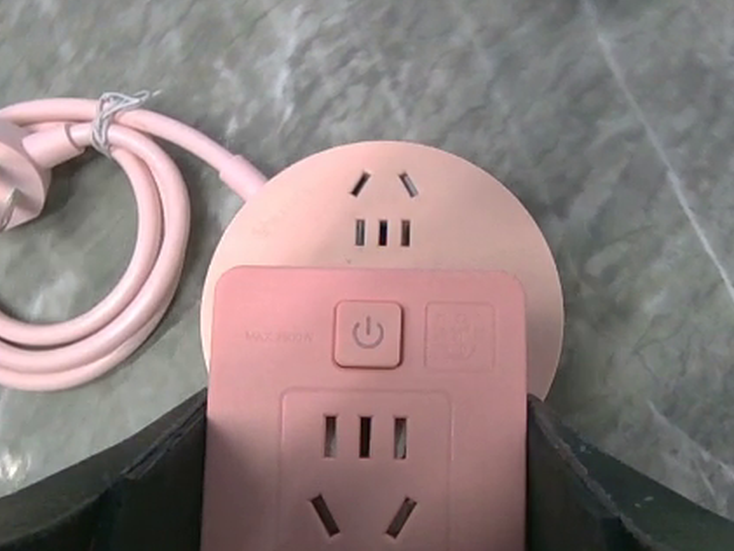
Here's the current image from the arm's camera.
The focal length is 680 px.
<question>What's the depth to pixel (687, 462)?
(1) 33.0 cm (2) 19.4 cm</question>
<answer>2</answer>
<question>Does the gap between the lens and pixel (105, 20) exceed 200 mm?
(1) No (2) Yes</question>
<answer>2</answer>
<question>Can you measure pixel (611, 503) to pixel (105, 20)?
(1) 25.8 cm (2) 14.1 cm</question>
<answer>1</answer>
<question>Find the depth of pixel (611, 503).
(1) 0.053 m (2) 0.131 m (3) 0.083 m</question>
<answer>3</answer>
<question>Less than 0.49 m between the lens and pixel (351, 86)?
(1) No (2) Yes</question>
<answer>2</answer>
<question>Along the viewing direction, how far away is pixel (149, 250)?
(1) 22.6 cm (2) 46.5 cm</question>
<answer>1</answer>
